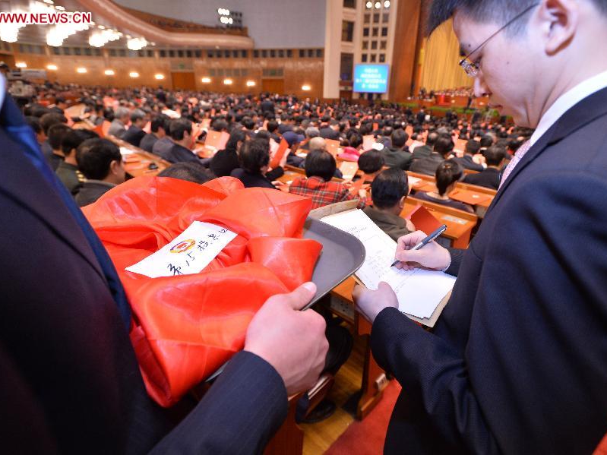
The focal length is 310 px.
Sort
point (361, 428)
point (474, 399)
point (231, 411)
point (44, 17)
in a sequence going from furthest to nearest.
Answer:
point (44, 17), point (361, 428), point (474, 399), point (231, 411)

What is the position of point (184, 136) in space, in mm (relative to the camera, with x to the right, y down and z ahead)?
(-1857, -1426, 4933)

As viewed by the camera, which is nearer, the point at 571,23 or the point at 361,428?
the point at 571,23

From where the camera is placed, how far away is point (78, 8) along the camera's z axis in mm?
4343

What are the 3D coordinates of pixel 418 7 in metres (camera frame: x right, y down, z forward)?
(7.03, -13.46, 18.80)

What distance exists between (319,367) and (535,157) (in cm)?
55

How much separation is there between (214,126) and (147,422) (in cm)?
739

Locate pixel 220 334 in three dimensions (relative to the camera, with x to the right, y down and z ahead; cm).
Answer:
(-13, 17, 50)

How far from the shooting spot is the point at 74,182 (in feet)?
9.46

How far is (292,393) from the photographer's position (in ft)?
1.79

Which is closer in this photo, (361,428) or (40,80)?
(361,428)

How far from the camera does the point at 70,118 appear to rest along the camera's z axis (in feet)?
27.2

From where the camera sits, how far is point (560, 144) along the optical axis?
51cm

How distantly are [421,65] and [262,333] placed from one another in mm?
24391

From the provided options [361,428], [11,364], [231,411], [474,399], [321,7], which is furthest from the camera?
[321,7]

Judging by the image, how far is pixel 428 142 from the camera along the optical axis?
6758 millimetres

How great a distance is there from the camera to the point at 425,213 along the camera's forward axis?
1.76 meters

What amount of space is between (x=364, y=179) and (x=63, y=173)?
3.12m

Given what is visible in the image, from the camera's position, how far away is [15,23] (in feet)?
12.1

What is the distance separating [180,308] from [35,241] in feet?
0.78

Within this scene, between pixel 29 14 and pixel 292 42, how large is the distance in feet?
68.2

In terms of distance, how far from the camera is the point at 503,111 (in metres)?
0.82

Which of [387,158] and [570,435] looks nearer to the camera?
[570,435]
